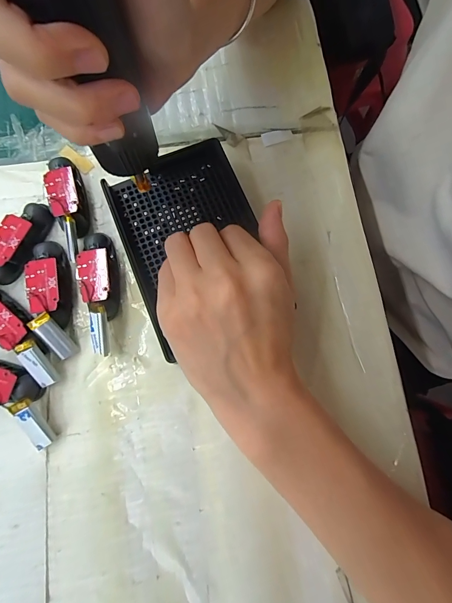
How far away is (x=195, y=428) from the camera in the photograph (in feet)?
0.749

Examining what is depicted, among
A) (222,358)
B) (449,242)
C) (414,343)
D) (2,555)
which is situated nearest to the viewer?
(222,358)

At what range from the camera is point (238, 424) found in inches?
6.86

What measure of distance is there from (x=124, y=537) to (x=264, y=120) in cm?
31.0

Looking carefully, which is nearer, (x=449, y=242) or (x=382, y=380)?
(x=382, y=380)

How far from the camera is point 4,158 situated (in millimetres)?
255

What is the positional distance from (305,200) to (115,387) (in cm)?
19.6

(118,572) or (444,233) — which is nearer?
(118,572)

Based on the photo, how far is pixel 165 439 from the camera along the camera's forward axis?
0.225 m

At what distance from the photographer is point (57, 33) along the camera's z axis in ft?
0.308

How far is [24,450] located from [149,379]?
90mm

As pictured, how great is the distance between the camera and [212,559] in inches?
8.58

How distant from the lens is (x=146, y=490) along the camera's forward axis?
22.1cm

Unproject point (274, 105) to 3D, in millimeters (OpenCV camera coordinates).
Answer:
(40, -162, 257)

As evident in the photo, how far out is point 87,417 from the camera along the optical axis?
22.5 cm

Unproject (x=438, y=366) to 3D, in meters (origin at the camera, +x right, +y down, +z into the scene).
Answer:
(0.255, 0.075, 0.407)

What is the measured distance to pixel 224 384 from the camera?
17.0 cm

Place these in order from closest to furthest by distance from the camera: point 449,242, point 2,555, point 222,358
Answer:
point 222,358 → point 2,555 → point 449,242

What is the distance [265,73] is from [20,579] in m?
0.393

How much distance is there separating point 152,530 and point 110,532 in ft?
0.085

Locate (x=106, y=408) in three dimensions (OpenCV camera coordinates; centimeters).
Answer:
(-8.1, 7.0, 22.7)

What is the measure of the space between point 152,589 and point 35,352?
6.28 inches

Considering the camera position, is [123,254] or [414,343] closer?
[123,254]
